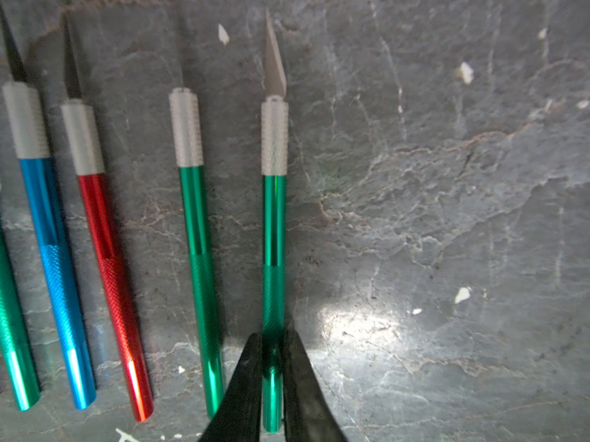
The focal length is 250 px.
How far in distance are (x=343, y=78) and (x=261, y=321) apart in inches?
3.28

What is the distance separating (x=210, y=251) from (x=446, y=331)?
9.1 centimetres

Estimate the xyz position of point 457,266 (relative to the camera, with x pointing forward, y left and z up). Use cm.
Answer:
(9.3, -5.6, -1.5)

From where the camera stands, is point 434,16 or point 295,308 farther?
point 295,308

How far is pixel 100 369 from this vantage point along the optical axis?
0.325 ft

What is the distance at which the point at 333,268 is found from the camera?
9.1cm

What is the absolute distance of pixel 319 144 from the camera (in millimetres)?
79

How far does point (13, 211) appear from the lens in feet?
0.264

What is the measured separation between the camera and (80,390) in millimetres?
94

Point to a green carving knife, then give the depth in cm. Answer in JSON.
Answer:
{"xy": [275, 229], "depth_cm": 8.0}

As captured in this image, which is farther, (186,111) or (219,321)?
(219,321)

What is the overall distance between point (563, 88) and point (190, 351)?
14.9 cm

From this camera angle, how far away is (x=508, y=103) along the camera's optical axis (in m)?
0.079

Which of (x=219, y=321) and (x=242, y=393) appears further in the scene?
(x=219, y=321)

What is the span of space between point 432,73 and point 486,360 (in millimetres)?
100

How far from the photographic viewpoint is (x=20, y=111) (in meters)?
0.067

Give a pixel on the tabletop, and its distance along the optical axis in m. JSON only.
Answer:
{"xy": [455, 229], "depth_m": 0.089}

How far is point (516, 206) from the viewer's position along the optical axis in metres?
0.088

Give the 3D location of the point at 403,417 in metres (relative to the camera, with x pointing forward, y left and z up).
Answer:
(0.110, -0.044, -0.075)
